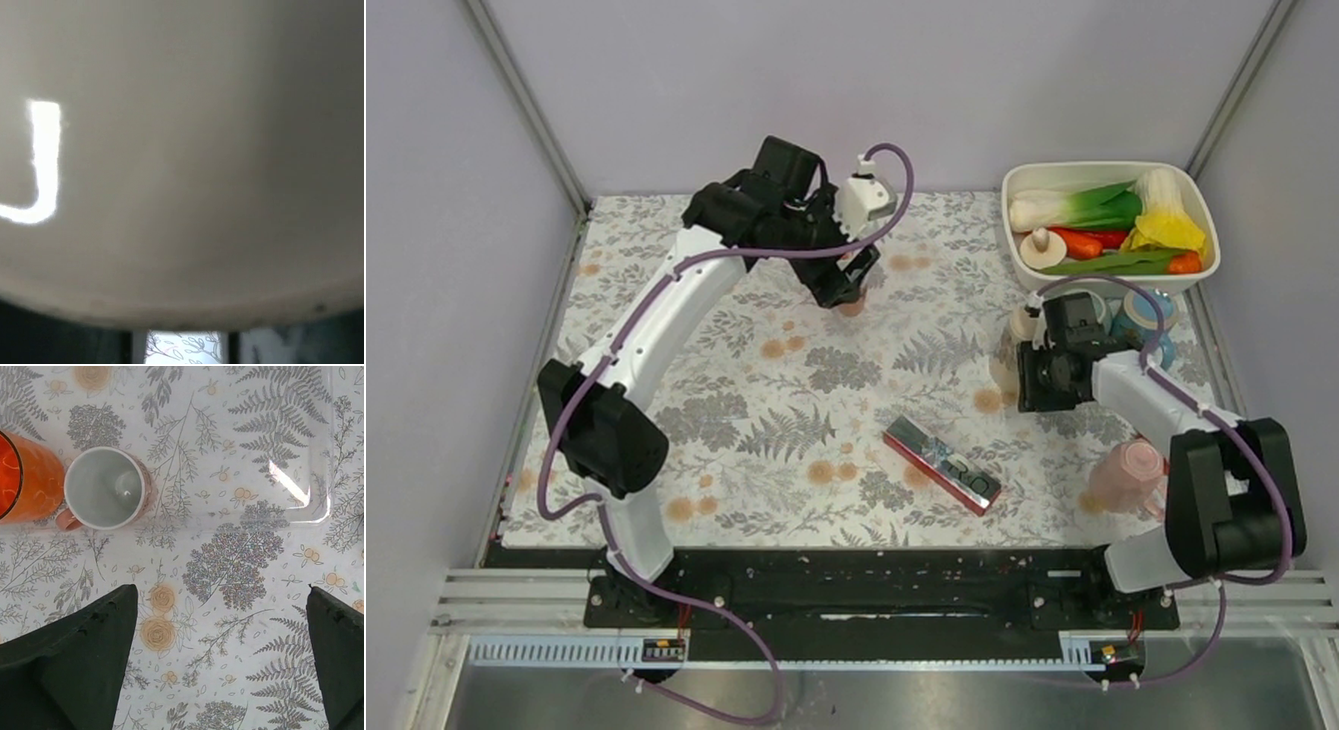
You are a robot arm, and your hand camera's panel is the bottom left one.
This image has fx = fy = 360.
Tool tip moves 0.1 metres along its heading. Still short of the small pink cup near column 106, row 489 afterwards? Return a boolean. true
Could you work out how far sideways the hand needs to shift to line up with the small pink cup near column 106, row 489? (in m) Tell me briefly. 0.121 metres left, roughly.
